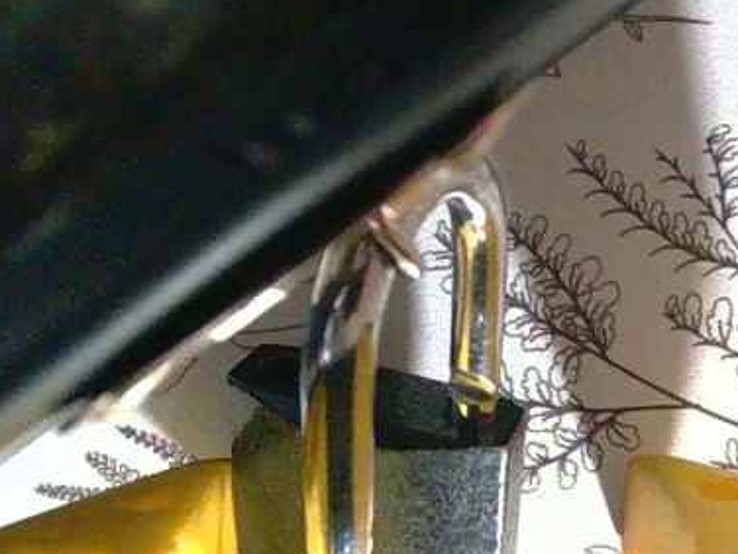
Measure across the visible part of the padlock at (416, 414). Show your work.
Physical size ≈ 3.1 cm
Edge pixels: (249, 420), (520, 411)
Apparent size = sqrt((520 - 249)^2 + (420 - 411)^2) = 271 px
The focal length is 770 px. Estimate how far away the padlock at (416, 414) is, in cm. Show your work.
Depth = focal length * physical size / apparent size = 770 * 3.1 / 271 = 8.8 cm
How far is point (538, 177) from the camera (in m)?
0.094
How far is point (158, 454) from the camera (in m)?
0.097
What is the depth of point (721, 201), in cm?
9.3
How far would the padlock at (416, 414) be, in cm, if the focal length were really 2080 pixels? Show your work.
Depth = focal length * physical size / apparent size = 2080 * 3.1 / 271 = 23.8 cm
